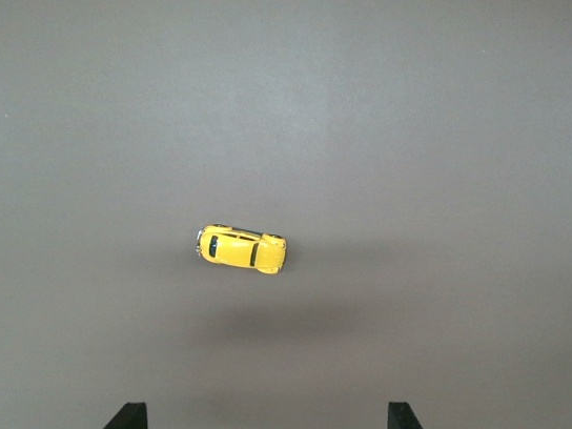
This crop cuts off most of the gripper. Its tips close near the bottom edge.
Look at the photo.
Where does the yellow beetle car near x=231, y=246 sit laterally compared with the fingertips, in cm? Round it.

6 cm to the left

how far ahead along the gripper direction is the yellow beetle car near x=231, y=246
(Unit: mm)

326 mm

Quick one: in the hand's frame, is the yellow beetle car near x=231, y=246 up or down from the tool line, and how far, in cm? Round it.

5 cm up

